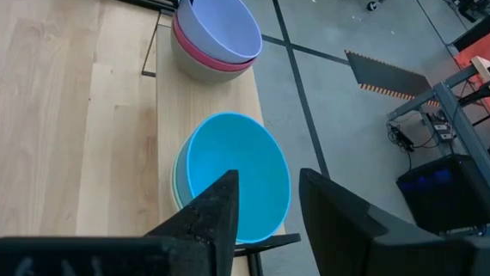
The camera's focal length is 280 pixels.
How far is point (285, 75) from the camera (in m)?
2.270
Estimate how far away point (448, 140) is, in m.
2.380
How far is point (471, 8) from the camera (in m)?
5.311
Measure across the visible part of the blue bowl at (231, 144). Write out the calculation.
True size ≈ 14.1 cm
Opposite edges: (184, 144), (288, 206)
Size in the image = √((288 − 184)² + (206 − 144)²) = 121 px
